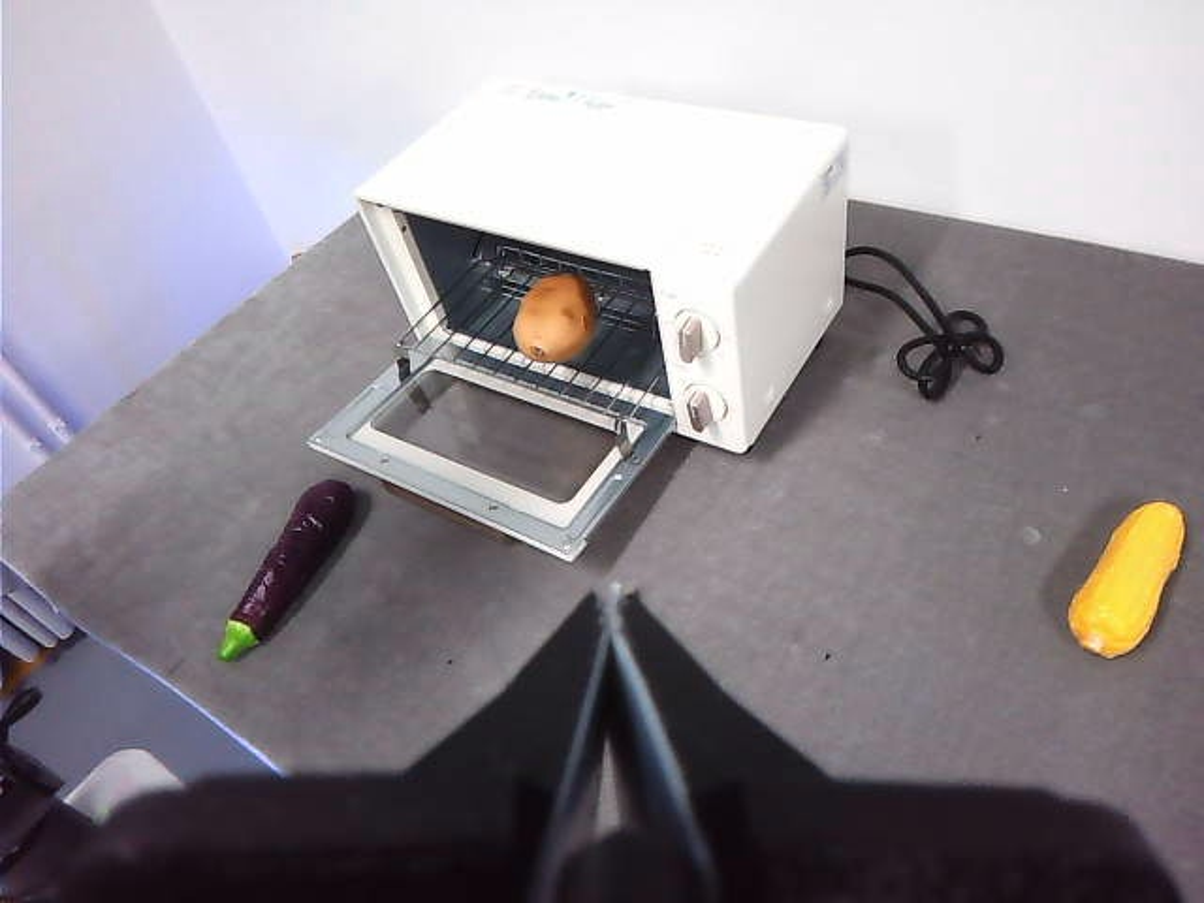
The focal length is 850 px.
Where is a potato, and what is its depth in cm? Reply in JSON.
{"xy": [554, 316], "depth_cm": 67.6}
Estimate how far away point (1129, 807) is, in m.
0.504
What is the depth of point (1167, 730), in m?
0.529
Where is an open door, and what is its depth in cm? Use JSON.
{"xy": [490, 452], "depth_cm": 78.1}
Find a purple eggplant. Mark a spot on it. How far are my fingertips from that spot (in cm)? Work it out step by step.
Where the fingertips would meet: pixel (616, 612), depth: about 13.4 cm
Purple eggplant: pixel (292, 559), depth: about 69.0 cm
Forward = object depth - fingertip depth = 69.0 - 13.4 = 55.6 cm
Right of the fingertips: about -26.3 cm
Down from the fingertips: about 6.4 cm
Straight-line distance = sqrt(forward^2 + right^2 + down^2) = sqrt(55.6^2 + (-26.3)^2 + 6.4^2) = 61.8 cm
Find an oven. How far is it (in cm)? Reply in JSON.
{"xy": [642, 160], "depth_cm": 67.8}
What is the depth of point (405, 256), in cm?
75.6
